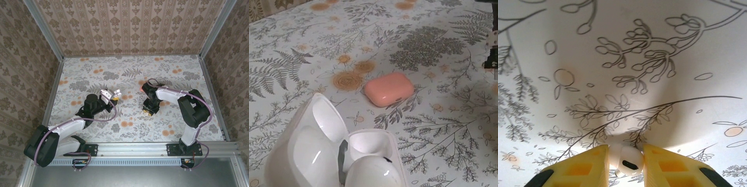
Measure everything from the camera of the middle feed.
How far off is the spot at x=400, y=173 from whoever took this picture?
0.076 meters.
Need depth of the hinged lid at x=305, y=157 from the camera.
0.063 meters.
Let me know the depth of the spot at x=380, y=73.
0.381 meters.
